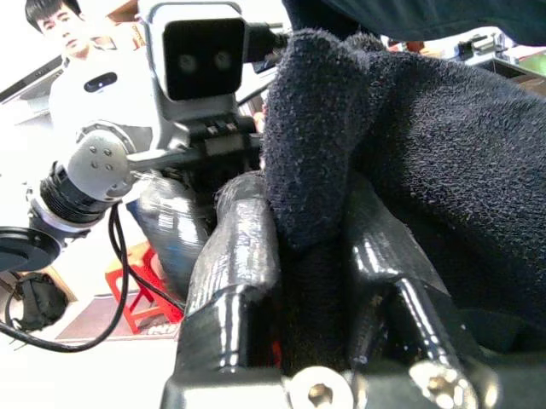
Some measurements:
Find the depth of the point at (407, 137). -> 90 millimeters
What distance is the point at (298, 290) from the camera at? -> 71 millimeters
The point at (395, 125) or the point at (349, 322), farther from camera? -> the point at (395, 125)
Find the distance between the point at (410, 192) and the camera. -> 88 millimeters
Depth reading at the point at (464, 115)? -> 87 millimeters
